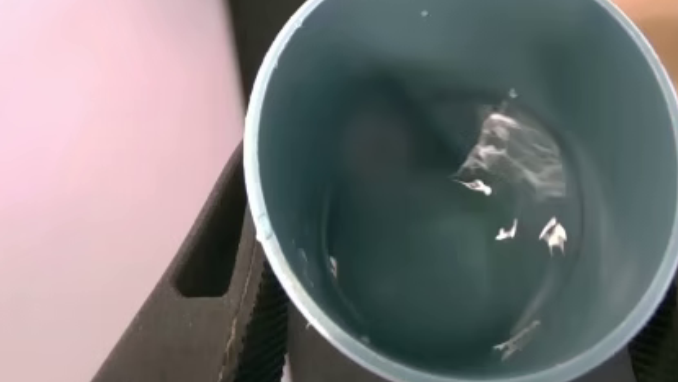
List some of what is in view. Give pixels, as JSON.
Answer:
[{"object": "teal tumbler", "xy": [373, 147]}]

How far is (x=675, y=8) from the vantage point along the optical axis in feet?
0.678

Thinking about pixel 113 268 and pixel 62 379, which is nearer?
pixel 62 379

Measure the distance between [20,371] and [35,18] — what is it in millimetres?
184

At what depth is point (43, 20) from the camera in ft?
1.001

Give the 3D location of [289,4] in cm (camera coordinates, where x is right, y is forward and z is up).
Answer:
(-3.7, 40.4, 14.4)

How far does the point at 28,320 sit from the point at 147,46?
18.7 cm

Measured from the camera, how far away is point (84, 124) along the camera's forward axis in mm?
305

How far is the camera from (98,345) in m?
0.277

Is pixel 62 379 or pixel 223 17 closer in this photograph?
pixel 62 379

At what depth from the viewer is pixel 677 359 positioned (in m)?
0.078

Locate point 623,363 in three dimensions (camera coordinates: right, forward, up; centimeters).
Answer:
(15.3, 27.3, -9.3)

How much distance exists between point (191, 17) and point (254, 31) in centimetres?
4.6

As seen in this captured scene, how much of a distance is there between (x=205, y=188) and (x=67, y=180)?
0.091 m

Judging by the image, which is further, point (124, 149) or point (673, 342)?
point (124, 149)

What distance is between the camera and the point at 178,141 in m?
0.357

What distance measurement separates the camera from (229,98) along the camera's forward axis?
408 mm

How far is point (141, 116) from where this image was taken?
33.8cm
